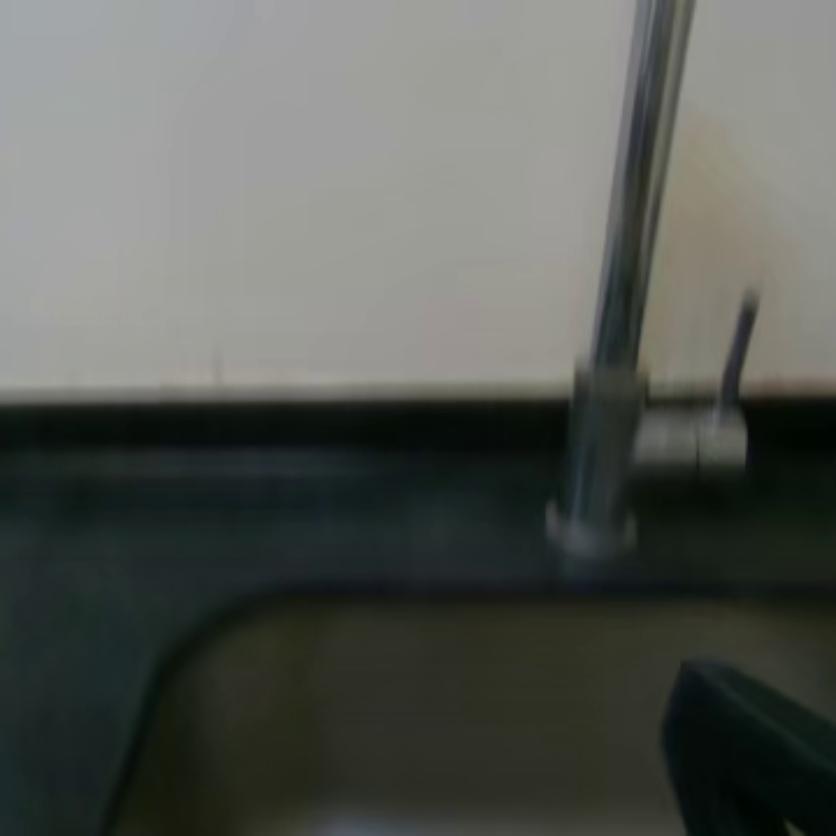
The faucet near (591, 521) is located 33.5 centimeters from the end effector's fingertips.
